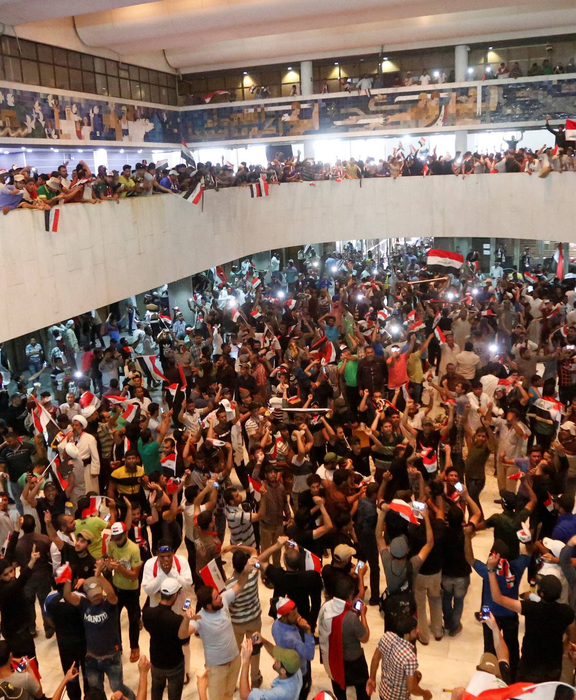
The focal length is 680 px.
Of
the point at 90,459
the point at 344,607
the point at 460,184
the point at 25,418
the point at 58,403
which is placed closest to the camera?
the point at 344,607

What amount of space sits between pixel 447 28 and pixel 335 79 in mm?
6140

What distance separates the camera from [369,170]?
20.8 metres

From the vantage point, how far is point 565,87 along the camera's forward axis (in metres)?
25.6

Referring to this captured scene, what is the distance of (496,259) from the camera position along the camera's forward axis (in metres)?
25.8

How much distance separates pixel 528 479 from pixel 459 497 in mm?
770

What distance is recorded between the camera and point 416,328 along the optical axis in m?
12.6

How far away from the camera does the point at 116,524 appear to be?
5800 millimetres

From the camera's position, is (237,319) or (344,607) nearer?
(344,607)

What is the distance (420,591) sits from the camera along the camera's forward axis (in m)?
6.21

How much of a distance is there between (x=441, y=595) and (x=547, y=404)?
3091mm

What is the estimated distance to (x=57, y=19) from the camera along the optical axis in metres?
20.4

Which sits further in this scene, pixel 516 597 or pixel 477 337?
pixel 477 337

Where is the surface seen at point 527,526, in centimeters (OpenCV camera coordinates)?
(248, 182, 705)

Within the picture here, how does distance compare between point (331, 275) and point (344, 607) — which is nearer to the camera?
point (344, 607)

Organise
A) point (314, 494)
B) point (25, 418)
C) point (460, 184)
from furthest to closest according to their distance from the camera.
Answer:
point (460, 184) → point (25, 418) → point (314, 494)

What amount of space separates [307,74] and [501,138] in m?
8.82

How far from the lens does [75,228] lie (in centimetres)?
1238

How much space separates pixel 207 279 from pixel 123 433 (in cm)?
1466

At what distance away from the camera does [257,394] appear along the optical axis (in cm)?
1067

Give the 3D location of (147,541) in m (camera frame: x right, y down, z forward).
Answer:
(-1.60, 2.18, 7.73)

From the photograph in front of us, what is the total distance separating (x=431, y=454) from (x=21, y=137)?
57.6 feet

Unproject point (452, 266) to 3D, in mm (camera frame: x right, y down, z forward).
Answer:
(3793, -1939, 15606)
